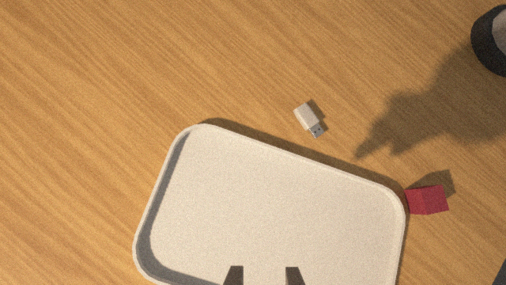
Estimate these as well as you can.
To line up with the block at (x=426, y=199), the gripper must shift right.
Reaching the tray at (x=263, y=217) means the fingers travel 0.1 cm left, 0.0 cm up and 12.1 cm forward.
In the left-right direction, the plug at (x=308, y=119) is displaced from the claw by 4.5 cm right.
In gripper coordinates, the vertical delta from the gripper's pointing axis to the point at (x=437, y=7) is 24.1 cm up.
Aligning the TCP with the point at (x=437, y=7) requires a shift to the right.
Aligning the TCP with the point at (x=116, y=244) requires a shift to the left.
